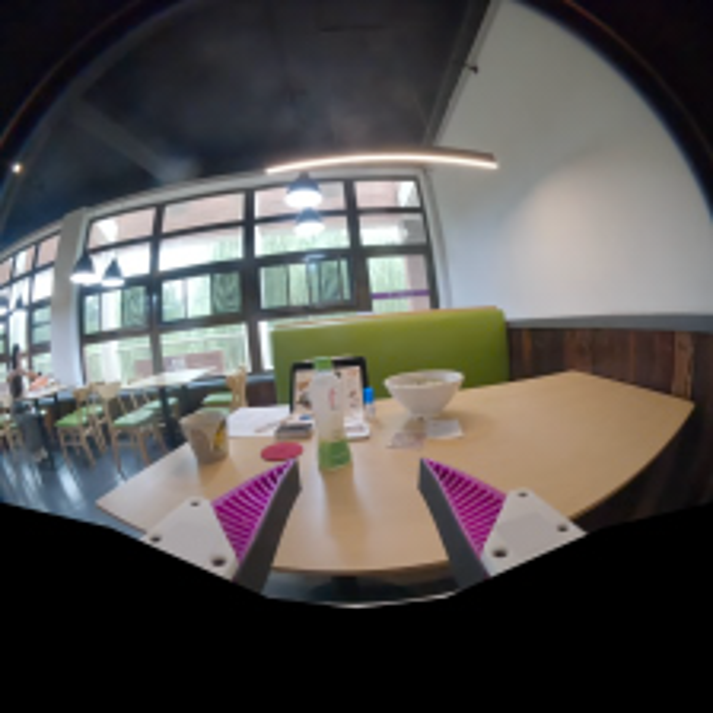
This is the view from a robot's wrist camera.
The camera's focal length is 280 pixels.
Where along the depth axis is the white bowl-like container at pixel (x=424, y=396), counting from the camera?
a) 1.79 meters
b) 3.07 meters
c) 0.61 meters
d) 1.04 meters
c
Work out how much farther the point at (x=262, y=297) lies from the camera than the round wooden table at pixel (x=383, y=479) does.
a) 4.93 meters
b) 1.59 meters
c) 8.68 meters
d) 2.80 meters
d
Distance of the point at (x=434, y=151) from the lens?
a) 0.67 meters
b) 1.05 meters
b
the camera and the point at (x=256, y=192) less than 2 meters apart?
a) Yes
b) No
b
